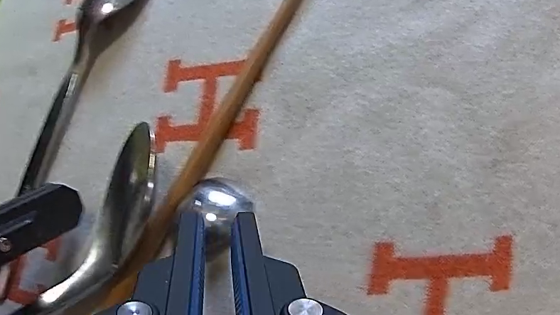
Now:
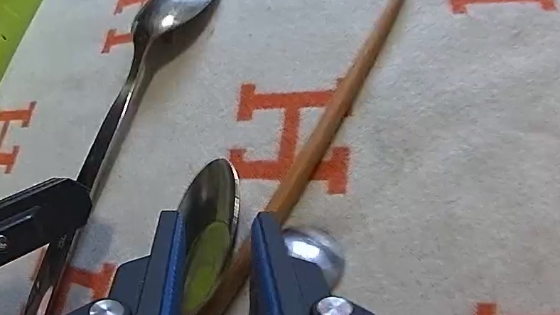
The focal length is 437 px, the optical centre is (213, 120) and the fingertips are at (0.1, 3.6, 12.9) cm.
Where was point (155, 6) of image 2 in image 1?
out of view
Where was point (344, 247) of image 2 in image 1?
[253, 195]
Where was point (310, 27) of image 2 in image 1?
[229, 5]
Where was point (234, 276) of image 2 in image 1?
[159, 225]
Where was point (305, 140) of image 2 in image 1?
[220, 104]
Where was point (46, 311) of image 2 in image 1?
[9, 275]
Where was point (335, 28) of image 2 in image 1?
[251, 5]
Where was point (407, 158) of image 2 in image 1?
[309, 115]
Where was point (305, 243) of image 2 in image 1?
[221, 192]
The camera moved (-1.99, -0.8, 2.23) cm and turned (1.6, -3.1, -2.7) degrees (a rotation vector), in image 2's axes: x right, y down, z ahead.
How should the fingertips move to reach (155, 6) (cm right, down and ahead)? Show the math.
Match in image 1: out of view, so can't triangulate
Depth by eye ≈ 21.3 cm
Right of the camera ≈ -2.9 cm
Down from the camera ≈ -5.8 cm
Offset = (right, down, depth) - fingertips = (-2.9, -5.8, 21.3) - (0.1, 3.6, 12.9) = (-3.0, -9.4, 8.4) cm
Would closing now pinch that exact spot? no
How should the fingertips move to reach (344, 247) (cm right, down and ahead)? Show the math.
Match in image 1: (253, 195)
Lens distortion: too large to triangulate
Depth by eye ≈ 12.7 cm
Right of the camera ≈ 4.0 cm
Down from the camera ≈ 3.9 cm
Offset = (right, down, depth) - fingertips = (4.0, 3.9, 12.7) - (0.1, 3.6, 12.9) = (3.9, 0.3, -0.2) cm
Would closing now pinch that exact spot? maybe
